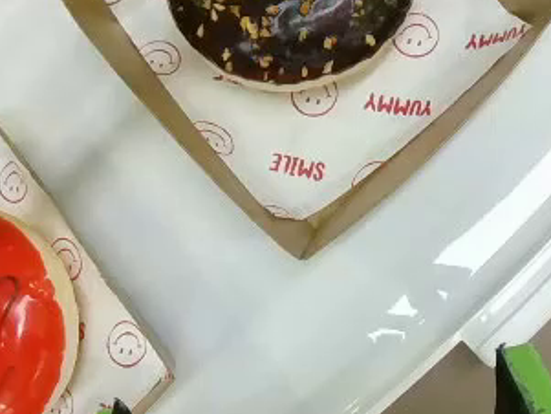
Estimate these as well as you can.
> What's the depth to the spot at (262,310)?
9.6 in
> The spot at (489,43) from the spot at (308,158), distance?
3.2 in
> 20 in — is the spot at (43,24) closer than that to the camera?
yes
